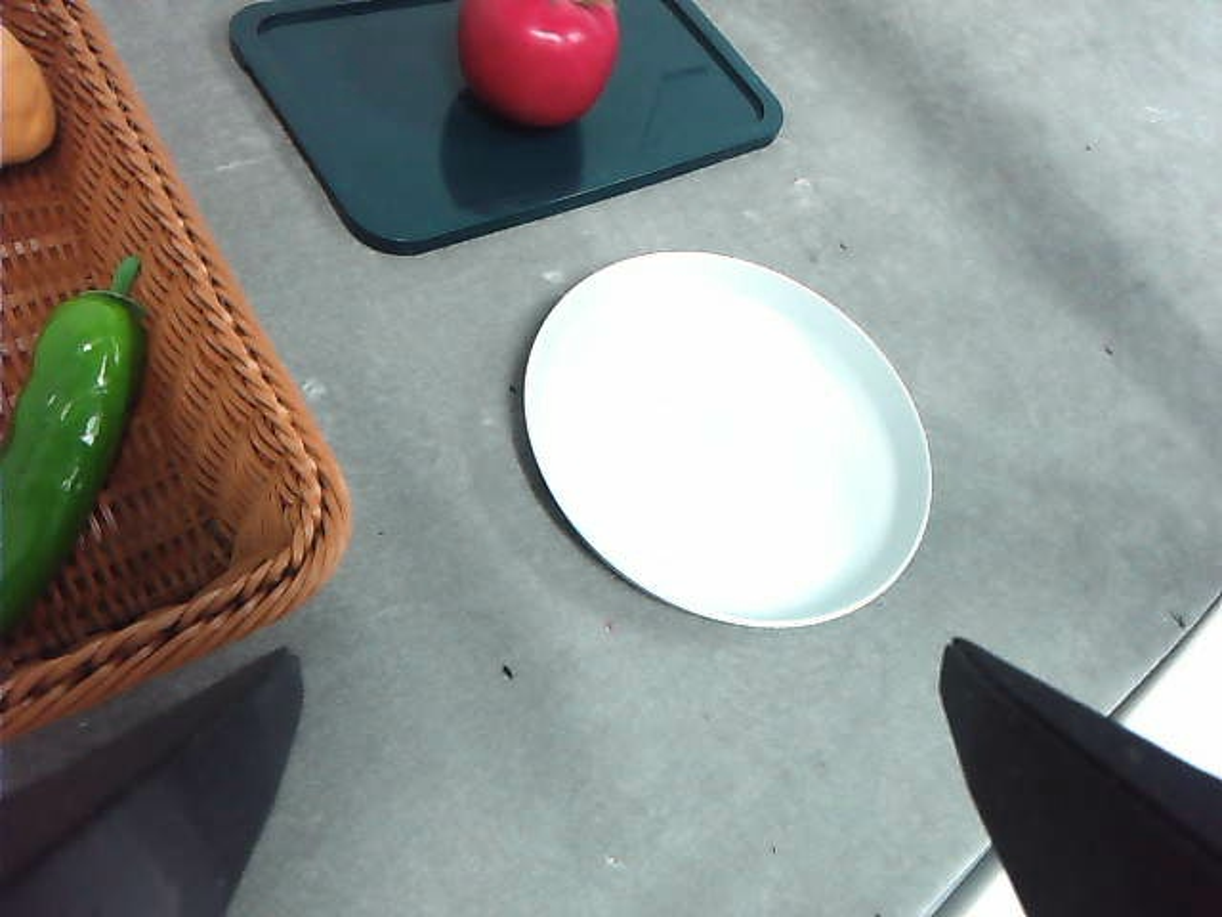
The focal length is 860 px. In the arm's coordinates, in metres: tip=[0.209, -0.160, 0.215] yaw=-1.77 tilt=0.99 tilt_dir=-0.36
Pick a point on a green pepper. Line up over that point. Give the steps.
Green pepper: pixel (73, 405)
Spot straight below the gripper: (488, 893)
Gap right in the picture ≈ -0.149 m
Gap up in the picture ≈ 0.127 m
Picture right, in the arm's axes = (cos(yaw), sin(yaw)) = (cos(-1.77), sin(-1.77)) = (-0.198, -0.980)
Picture up, in the arm's axes = (-sin(yaw), cos(yaw)) = (0.980, -0.198)
Move = gap right × picture right + gap up × picture up = -0.149 × (-0.198, -0.980) + 0.127 × (0.980, -0.198) = (0.154, 0.121) m
Goal = tip + move = (0.209, -0.160) + (0.154, 0.121) = (0.363, -0.039) m
Distance to move = √(0.154² + 0.121²) = 0.196 m
Lined up already (within 0.02 m)? 0.196 ≥ 0.02, so no
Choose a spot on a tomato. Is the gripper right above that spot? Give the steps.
Tomato: pixel (537, 58)
Spot straight below the gripper: (488, 893)
Gap right in the picture ≈ -0.016 m (as if seen from straight overhead; perspective puts the point's pixel right of the landing spot)
Gap up in the picture ≈ 0.340 m
Picture right, in the arm's axes = (cos(yaw), sin(yaw)) = (cos(-1.77), sin(-1.77)) = (-0.198, -0.980)
Picture up, in the arm's axes = (-sin(yaw), cos(yaw)) = (0.980, -0.198)
Move = gap right × picture right + gap up × picture up = -0.016 × (-0.198, -0.980) + 0.340 × (0.980, -0.198) = (0.336, -0.052) m
Goal = tip + move = (0.209, -0.160) + (0.336, -0.052) = (0.545, -0.212) m
Distance to move = √(0.336² + (-0.052)²) = 0.340 m
Lined up (within 0.02 m)? 0.340 ≥ 0.02, so no
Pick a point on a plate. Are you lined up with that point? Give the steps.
Plate: pixel (728, 440)
Spot straight below the gripper: (488, 893)
Gap right in the picture ≈ 0.089 m
Gap up in the picture ≈ 0.183 m
Picture right, in the arm's axes = (cos(yaw), sin(yaw)) = (cos(-1.77), sin(-1.77)) = (-0.198, -0.980)
Picture up, in the arm's axes = (-sin(yaw), cos(yaw)) = (0.980, -0.198)
Move = gap right × picture right + gap up × picture up = 0.089 × (-0.198, -0.980) + 0.183 × (0.980, -0.198) = (0.162, -0.123) m
Goal = tip + move = (0.209, -0.160) + (0.162, -0.123) = (0.371, -0.283) m
Distance to move = √(0.162² + (-0.123)²) = 0.203 m
Lined up (within 0.02 m)? 0.203 ≥ 0.02, so no
